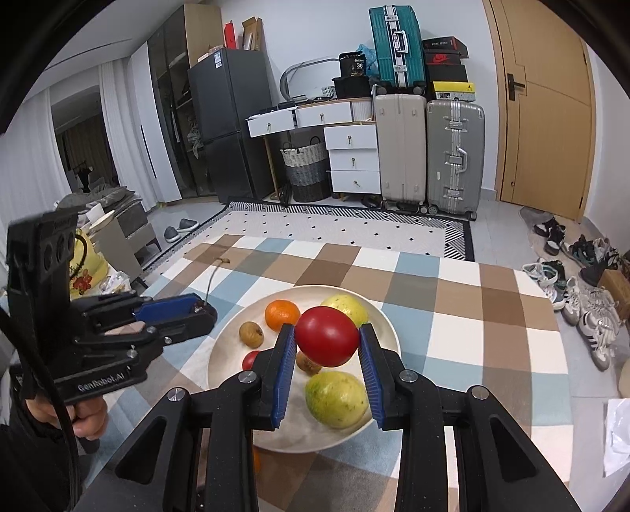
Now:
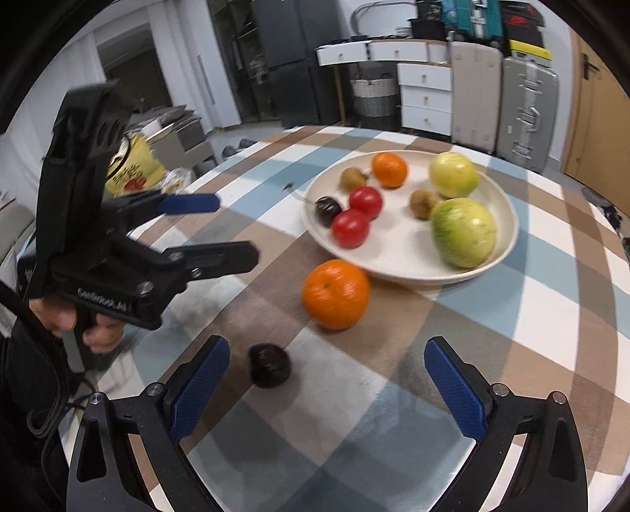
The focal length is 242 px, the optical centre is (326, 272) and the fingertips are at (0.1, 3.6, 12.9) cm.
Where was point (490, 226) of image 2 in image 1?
[354, 403]
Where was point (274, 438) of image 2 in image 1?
out of view
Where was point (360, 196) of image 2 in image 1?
[251, 365]
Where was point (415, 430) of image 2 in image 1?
out of view
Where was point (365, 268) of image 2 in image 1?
[255, 443]
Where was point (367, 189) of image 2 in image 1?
[257, 356]
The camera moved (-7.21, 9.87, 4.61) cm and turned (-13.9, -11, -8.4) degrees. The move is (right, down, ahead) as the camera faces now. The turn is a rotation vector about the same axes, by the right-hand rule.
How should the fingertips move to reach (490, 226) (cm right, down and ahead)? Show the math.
In image 1: (354, 403)
Lens distortion: too large to triangulate
Depth ≈ 14.6 cm
Right of the camera ≈ 12.1 cm
Down from the camera ≈ -3.4 cm
Offset = (right, down, depth) - fingertips = (12.1, -3.4, 14.6) - (0.1, 3.6, 12.9) = (12.0, -7.0, 1.7) cm
Between the fingers? no
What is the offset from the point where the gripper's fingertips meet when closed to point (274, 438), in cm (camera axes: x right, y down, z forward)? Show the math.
In image 1: out of view, so can't triangulate
Depth ≈ 12.4 cm
Right of the camera ≈ -3.3 cm
Down from the camera ≈ 10.5 cm
Offset = (right, down, depth) - fingertips = (-3.3, 10.5, 12.4) - (0.1, 3.6, 12.9) = (-3.4, 6.9, -0.5) cm
Between the fingers? no
